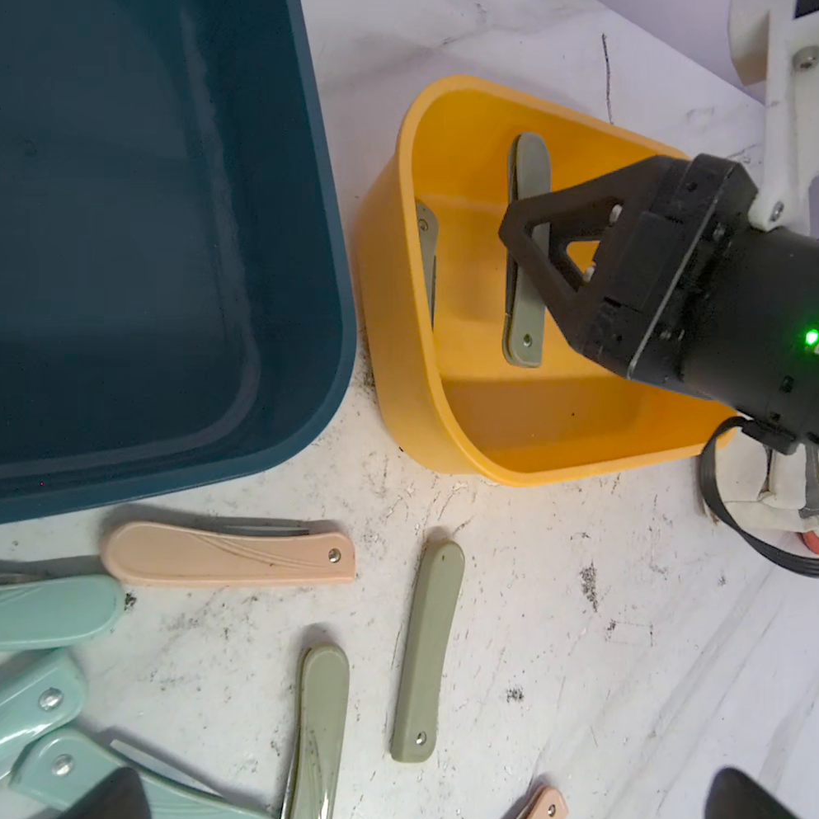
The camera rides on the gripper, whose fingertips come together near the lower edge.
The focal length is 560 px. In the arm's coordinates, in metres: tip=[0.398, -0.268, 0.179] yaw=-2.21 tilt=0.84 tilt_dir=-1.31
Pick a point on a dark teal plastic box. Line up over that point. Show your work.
Dark teal plastic box: pixel (4, 298)
Spot straight below the gripper: (214, 673)
Offset right in the picture ≈ -0.077 m
Offset up in the picture ≈ 0.124 m
Picture right, in the arm's axes = (cos(yaw), sin(yaw)) = (cos(-2.21), sin(-2.21)) = (-0.597, -0.803)
Picture up, in the arm's axes = (-sin(yaw), cos(yaw)) = (0.803, -0.597)
Move = offset right × picture right + offset up × picture up = -0.077 × (-0.597, -0.803) + 0.124 × (0.803, -0.597) = (0.146, -0.012) m
Target = tip + move = (0.398, -0.268) + (0.146, -0.012) = (0.544, -0.280) m
Distance to move = √(0.146² + (-0.012)²) = 0.146 m
Already lined up (within 0.02 m)? 0.146 ≥ 0.02, so no
